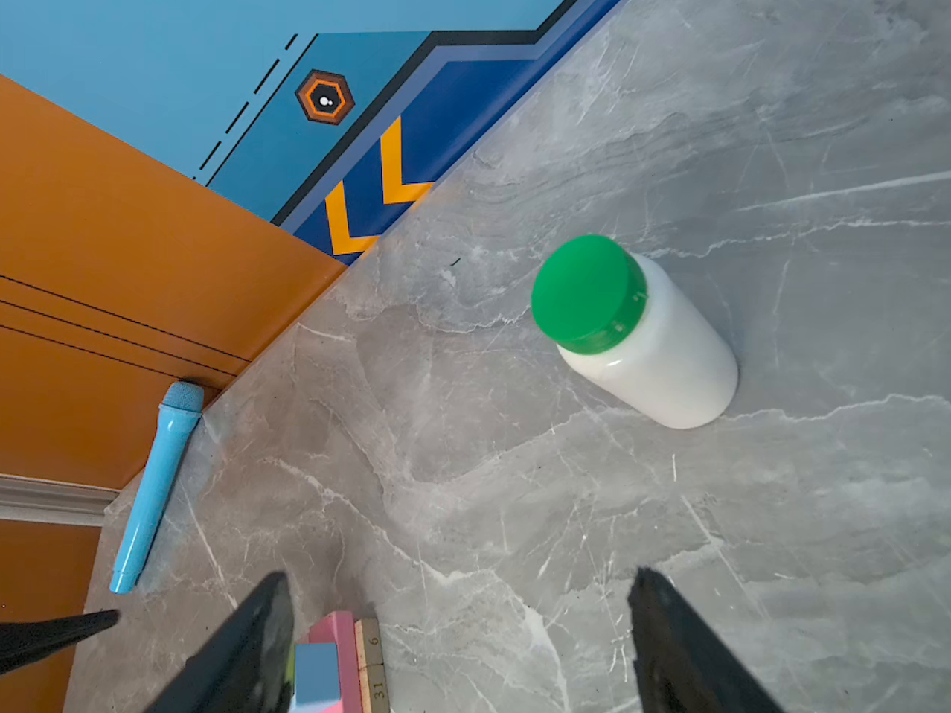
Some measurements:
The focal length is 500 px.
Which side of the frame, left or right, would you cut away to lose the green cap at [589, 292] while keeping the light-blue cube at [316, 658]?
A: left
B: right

B: right

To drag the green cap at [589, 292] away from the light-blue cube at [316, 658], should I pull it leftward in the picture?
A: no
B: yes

A: no

